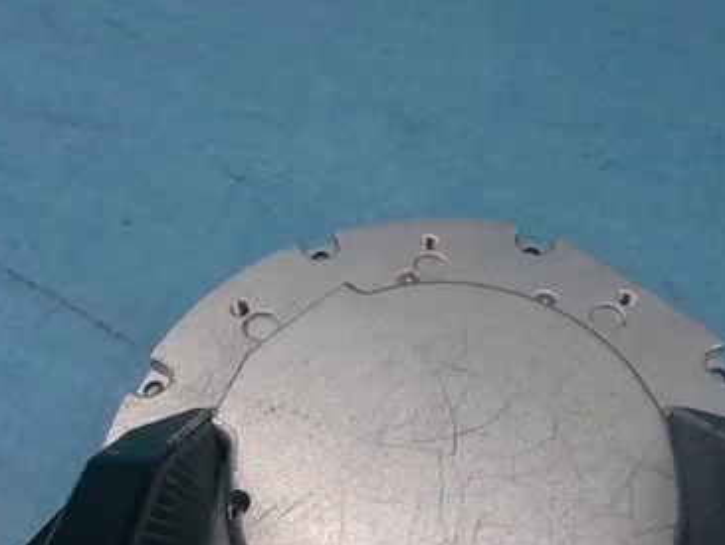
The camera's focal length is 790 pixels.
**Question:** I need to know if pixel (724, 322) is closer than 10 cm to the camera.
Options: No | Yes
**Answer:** No

